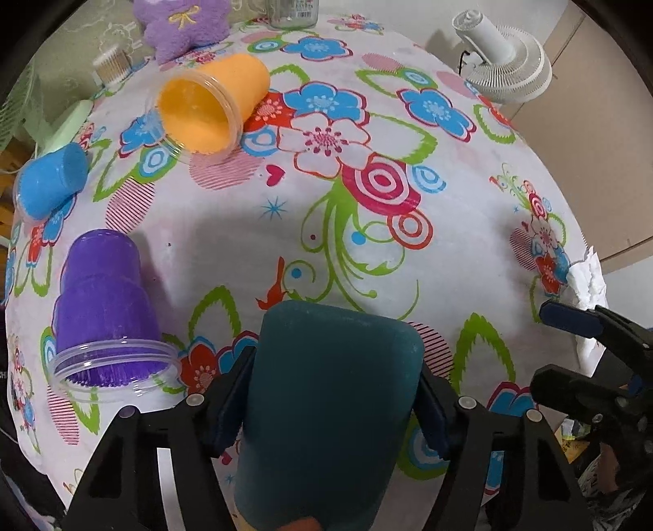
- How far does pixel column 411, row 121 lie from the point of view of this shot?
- The estimated depth of pixel column 411, row 121 from the camera is 7.0 in.
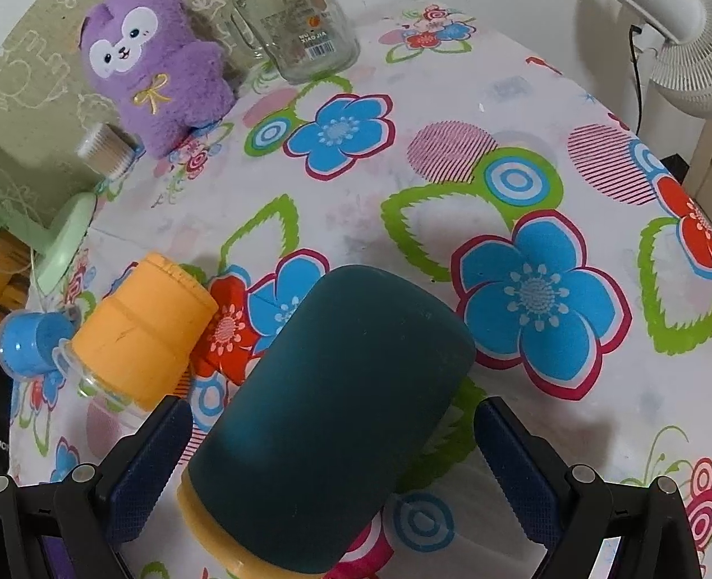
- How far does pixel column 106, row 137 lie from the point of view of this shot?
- The estimated depth of pixel column 106, row 137 from the camera is 13.0 in.
